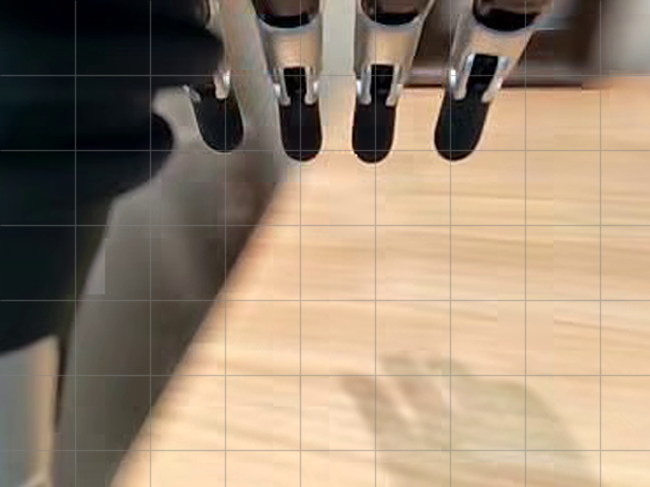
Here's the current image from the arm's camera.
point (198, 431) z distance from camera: 36.4 centimeters
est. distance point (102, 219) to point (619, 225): 45.3 centimeters
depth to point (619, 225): 44.9 centimeters
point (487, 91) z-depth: 17.1 centimeters
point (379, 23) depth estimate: 15.8 centimeters
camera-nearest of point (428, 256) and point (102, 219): point (102, 219)
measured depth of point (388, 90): 18.0 centimeters
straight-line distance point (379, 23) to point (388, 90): 2.6 centimeters
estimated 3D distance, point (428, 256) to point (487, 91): 28.5 centimeters
